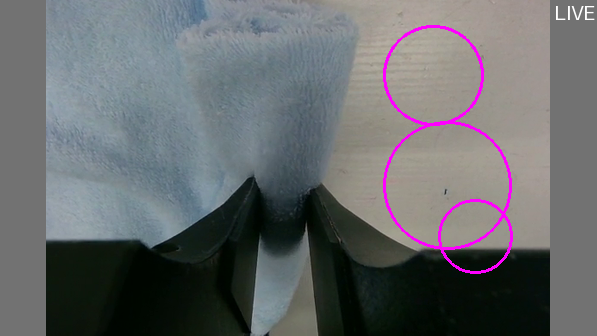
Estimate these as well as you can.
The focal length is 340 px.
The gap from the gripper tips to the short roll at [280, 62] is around 2.1 inches.
